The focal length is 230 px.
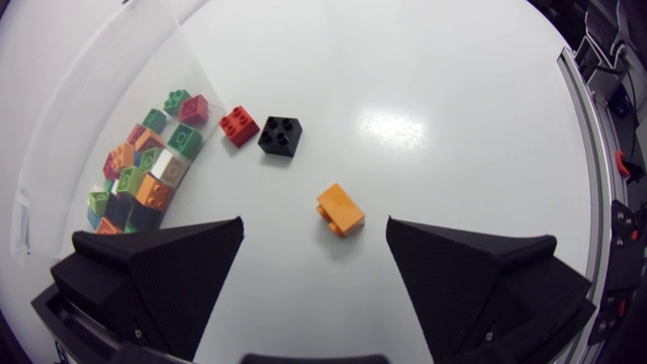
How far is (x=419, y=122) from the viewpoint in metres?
0.202

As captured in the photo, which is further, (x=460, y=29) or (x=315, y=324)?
(x=460, y=29)

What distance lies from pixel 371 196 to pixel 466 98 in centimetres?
15.4

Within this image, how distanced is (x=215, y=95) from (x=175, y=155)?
0.267ft

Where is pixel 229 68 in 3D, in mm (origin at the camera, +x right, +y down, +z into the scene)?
(-125, -144, 303)

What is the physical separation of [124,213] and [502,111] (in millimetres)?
411

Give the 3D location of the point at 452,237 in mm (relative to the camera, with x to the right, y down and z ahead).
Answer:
(44, 23, 61)

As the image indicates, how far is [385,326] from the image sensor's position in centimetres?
13.8

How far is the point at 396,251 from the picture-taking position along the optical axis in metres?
0.098

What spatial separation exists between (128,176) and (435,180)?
27.7 cm

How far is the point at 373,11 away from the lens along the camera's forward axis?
298mm

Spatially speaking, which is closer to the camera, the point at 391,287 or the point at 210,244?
the point at 210,244

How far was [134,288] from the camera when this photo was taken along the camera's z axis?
3.4 cm

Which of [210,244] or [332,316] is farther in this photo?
[332,316]

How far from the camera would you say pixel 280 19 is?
33.7 cm

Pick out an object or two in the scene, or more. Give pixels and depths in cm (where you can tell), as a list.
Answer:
- clear container [60, 153]
- orange brick [340, 209]: 15.4 cm
- black brick [280, 134]: 20.5 cm
- red brick [238, 123]: 22.4 cm

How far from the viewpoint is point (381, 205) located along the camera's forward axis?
0.179 meters

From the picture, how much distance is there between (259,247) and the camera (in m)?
0.186
